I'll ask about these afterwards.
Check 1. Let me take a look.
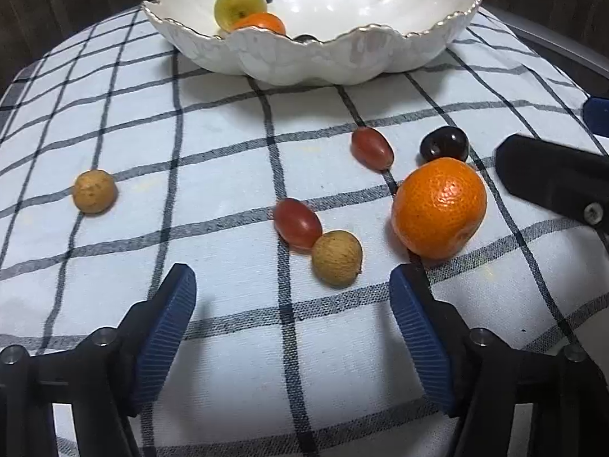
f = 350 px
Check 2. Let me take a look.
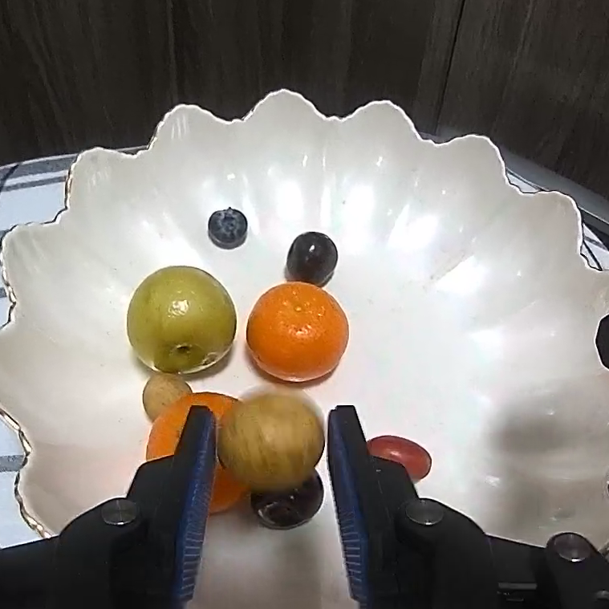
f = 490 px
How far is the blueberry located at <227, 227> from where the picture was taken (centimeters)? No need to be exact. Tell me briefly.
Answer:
Around 27 cm.
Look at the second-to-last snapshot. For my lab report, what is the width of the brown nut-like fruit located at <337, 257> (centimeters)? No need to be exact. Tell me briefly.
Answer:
2 cm, roughly.
